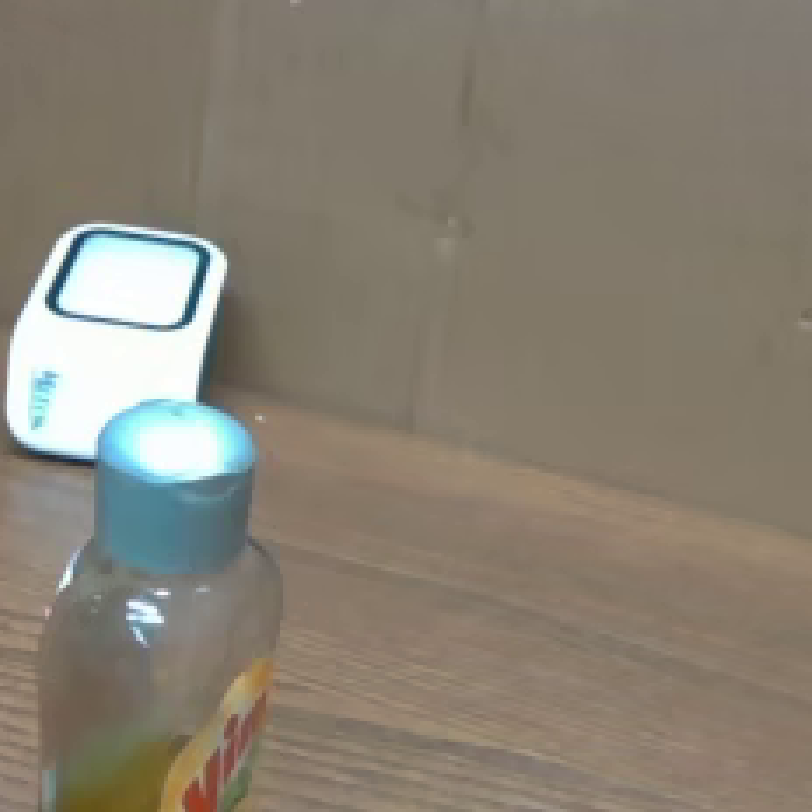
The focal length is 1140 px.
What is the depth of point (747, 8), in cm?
53.5
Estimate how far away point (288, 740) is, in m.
0.396
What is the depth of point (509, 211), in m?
0.602
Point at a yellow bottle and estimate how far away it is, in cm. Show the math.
Location: (173, 593)
Edges: (44, 736), (253, 757)
Apparent size = sqrt((253 - 44)**2 + (757 - 736)**2) = 210 px
True size ~ 4.3 cm
Distance = focal length * true size / apparent size = 1140 * 4.3 / 210 = 23.3 cm
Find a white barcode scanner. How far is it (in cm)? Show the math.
Location: (117, 320)
Edges: (17, 319), (200, 365)
Apparent size = sqrt((200 - 17)**2 + (365 - 319)**2) = 189 px
True size ~ 9.0 cm
Distance = focal length * true size / apparent size = 1140 * 9.0 / 189 = 54.3 cm
